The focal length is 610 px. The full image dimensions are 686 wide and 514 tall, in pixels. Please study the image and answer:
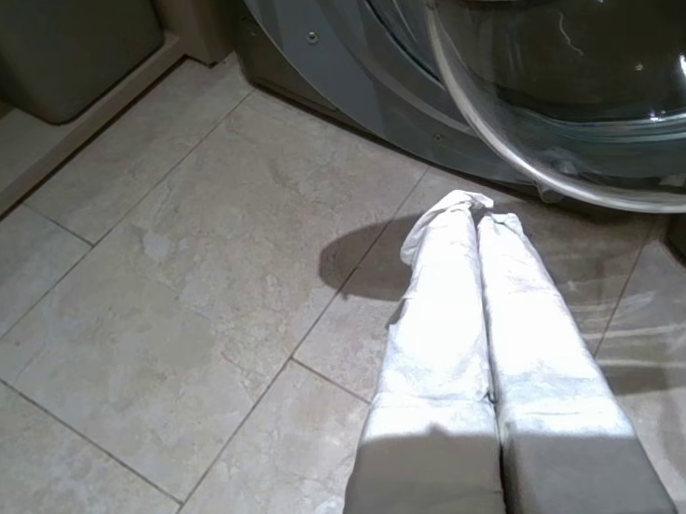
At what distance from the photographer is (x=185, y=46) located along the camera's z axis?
1076mm

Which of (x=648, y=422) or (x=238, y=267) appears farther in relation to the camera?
(x=238, y=267)

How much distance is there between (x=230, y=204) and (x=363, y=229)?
20.9 cm

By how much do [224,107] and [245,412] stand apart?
529 millimetres

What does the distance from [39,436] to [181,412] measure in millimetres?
171

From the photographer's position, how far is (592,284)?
817 millimetres

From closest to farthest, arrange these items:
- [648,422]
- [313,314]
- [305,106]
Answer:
[648,422] < [313,314] < [305,106]

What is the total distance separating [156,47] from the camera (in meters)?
1.07

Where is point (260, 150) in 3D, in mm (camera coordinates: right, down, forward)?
(-128, -171, 995)

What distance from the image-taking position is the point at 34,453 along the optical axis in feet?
2.55

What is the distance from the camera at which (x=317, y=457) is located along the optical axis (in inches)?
29.01

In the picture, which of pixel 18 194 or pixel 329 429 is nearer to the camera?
pixel 329 429

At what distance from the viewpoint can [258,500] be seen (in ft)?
2.36

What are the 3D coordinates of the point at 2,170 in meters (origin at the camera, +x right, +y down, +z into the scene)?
(-0.498, -0.127, 0.963)

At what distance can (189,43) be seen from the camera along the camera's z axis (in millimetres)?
1065

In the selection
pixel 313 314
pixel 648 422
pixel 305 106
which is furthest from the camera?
pixel 305 106

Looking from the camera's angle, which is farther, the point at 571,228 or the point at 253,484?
the point at 571,228

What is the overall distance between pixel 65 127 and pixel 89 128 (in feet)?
0.11

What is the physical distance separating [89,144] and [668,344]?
938mm

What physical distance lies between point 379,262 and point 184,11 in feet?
1.71

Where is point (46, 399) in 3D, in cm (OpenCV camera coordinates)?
(-37.0, 18.1, 81.2)

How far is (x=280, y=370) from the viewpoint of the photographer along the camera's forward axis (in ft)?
2.62

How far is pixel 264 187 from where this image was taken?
95.4 centimetres
